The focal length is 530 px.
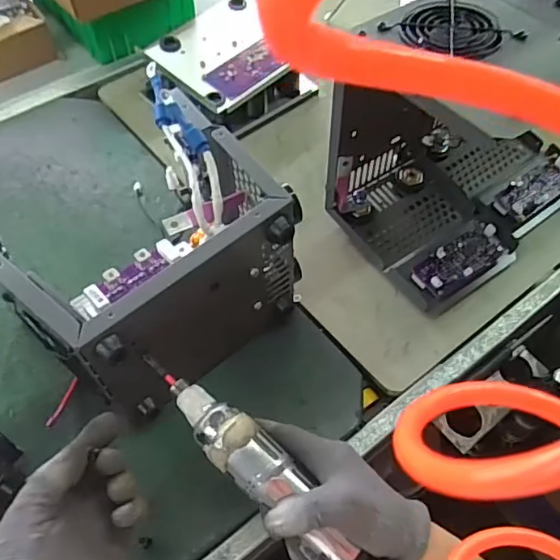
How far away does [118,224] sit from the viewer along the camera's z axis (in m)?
0.651

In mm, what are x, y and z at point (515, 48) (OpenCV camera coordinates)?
(197, -184, 467)

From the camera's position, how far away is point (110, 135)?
0.732 meters

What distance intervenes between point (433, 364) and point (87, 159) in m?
0.484

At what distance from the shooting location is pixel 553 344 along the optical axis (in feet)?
2.206

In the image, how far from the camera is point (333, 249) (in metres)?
0.635

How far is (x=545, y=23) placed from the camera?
0.487m

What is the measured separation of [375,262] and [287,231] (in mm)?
189

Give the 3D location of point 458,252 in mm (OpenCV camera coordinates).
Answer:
(202, -26, 598)

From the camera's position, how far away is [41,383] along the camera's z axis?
1.718 feet

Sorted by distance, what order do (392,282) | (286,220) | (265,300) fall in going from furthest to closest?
(392,282), (265,300), (286,220)

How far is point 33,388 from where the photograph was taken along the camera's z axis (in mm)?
520

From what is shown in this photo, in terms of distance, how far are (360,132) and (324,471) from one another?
384 mm

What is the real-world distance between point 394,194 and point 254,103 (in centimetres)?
22.8

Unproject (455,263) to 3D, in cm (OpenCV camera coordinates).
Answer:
(19.6, -1.4, 58.9)

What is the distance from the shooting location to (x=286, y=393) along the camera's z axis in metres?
0.530

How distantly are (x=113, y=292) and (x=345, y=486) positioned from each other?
0.773 ft

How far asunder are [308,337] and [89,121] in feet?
1.391

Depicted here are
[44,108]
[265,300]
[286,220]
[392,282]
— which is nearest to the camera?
[286,220]

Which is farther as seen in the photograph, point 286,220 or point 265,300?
point 265,300

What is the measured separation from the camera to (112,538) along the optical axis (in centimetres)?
34.9
